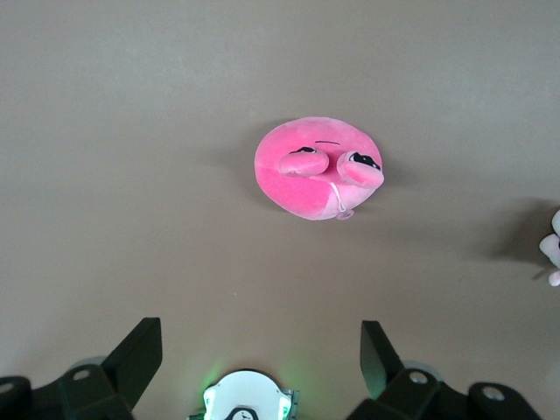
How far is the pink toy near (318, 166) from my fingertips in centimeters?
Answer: The fingertips are 26.6 centimetres from the pink toy near (318, 166).
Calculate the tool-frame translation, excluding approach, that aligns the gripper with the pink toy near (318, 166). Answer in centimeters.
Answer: To center the pink toy near (318, 166) on the tool axis, the gripper moves 5.2 centimetres right and 9.6 centimetres up.
